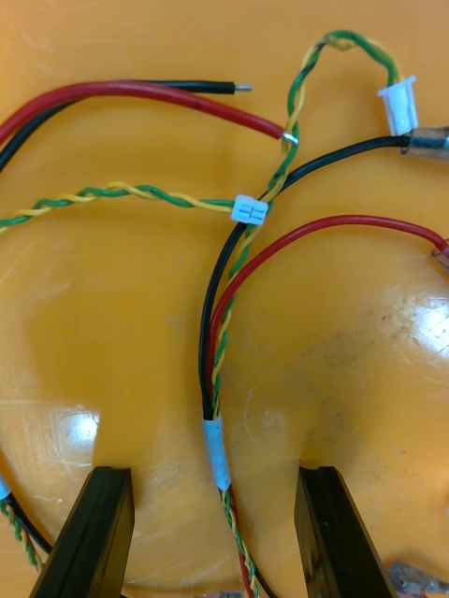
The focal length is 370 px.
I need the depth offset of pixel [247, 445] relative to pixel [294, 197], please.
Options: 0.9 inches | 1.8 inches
0.9 inches
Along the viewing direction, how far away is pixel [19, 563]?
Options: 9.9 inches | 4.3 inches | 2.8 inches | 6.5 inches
4.3 inches
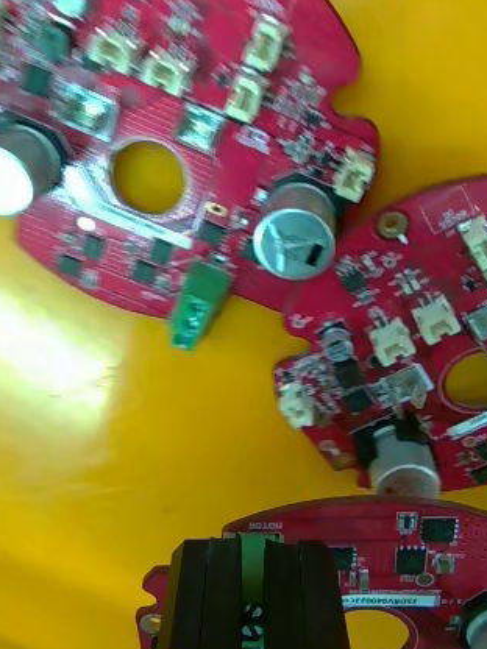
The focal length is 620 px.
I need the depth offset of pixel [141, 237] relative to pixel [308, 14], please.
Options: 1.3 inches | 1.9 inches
1.3 inches
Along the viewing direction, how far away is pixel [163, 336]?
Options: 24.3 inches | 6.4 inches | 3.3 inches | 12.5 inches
6.4 inches
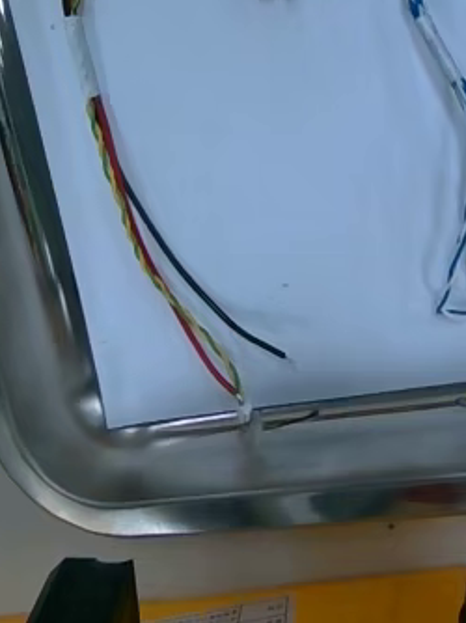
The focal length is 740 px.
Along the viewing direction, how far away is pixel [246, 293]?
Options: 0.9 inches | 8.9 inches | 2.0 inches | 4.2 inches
8.9 inches
